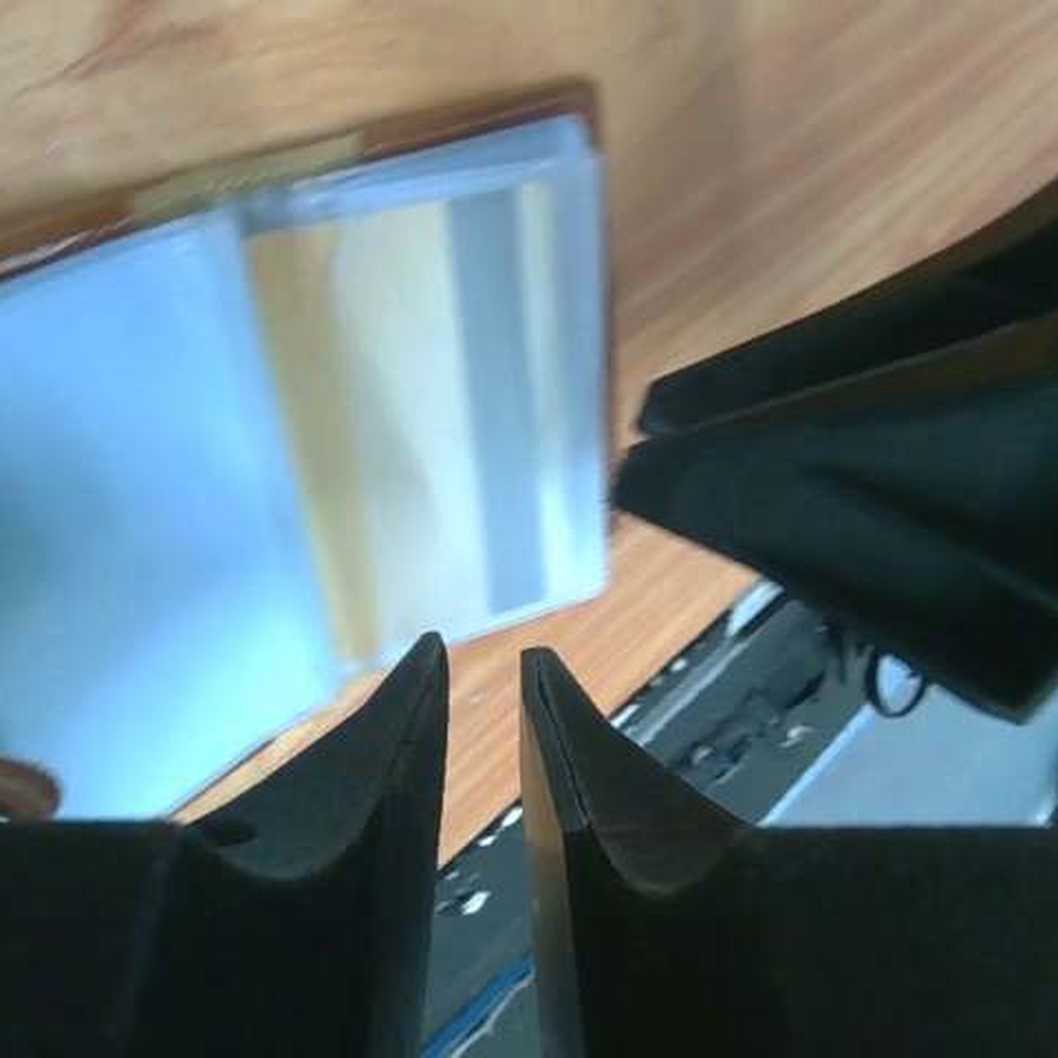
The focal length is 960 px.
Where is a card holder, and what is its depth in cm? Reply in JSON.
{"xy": [162, 457], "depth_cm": 14.3}
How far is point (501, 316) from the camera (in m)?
0.170
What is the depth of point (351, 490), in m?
0.171
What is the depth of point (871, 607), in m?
0.168
